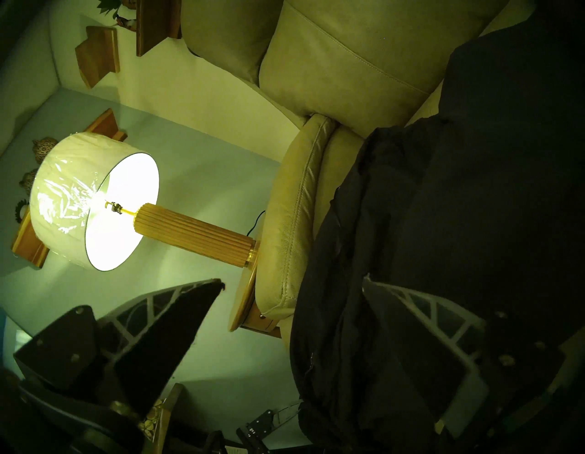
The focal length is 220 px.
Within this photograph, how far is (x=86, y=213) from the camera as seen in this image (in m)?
0.537

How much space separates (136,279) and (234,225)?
559 millimetres

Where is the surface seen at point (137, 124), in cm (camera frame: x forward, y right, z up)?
(132.1, -99.9, 64.7)

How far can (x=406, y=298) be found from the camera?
8.2 cm

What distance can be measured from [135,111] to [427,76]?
1.717 m

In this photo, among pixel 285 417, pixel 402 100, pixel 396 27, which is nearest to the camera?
pixel 285 417

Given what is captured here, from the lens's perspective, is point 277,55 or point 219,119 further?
point 219,119

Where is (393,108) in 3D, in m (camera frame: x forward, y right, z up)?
(0.417, 0.208, 0.229)

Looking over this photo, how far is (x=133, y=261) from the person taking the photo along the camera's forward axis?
1009 mm

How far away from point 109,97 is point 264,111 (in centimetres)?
114.0

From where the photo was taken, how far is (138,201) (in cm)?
84.8

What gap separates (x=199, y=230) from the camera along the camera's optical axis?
77.2cm

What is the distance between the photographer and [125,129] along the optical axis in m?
1.277

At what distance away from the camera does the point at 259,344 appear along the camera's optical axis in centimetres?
103.9

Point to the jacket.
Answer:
(443, 222)

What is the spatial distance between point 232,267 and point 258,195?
0.484 metres

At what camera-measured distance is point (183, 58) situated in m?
1.024

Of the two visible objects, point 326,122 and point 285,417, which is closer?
point 285,417
